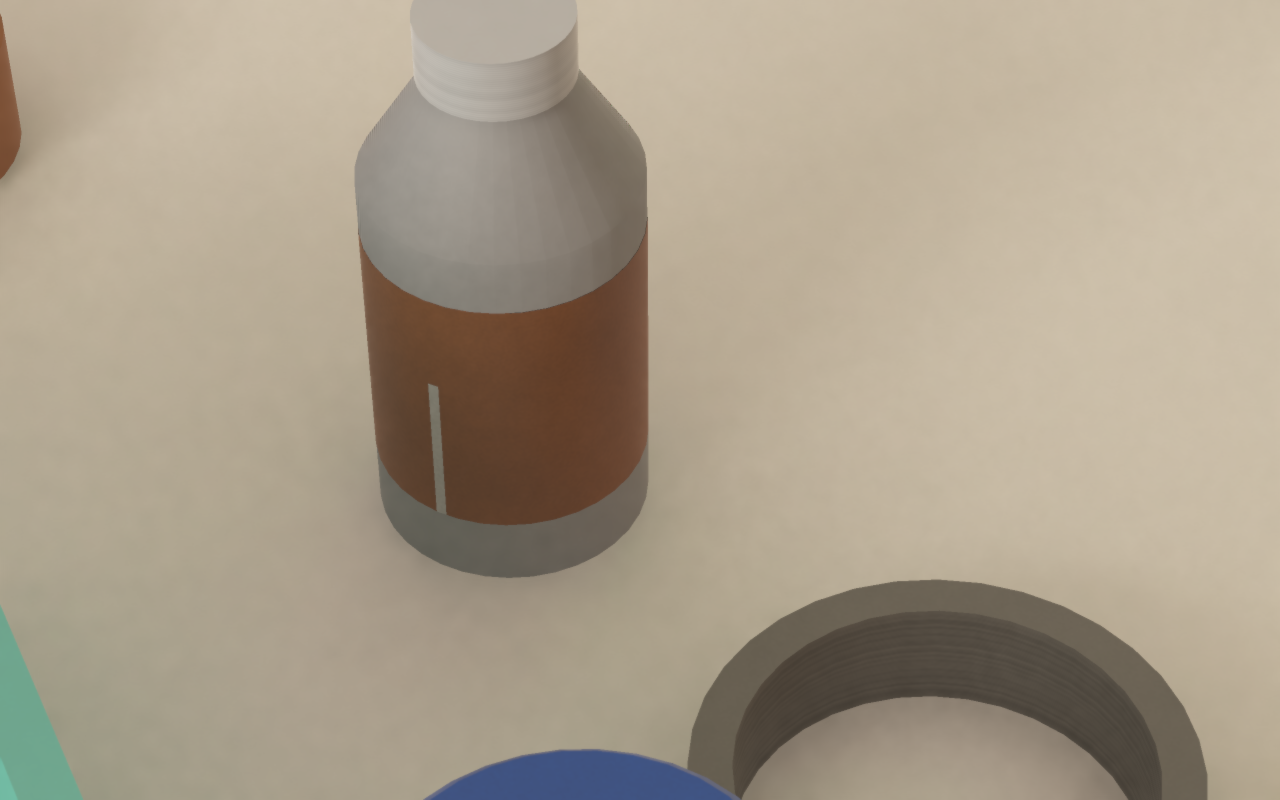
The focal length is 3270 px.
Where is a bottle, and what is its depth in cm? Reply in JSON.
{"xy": [505, 294], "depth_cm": 59.5}
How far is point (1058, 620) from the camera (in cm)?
60.5
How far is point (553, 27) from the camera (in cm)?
58.2
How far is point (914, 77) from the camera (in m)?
0.762
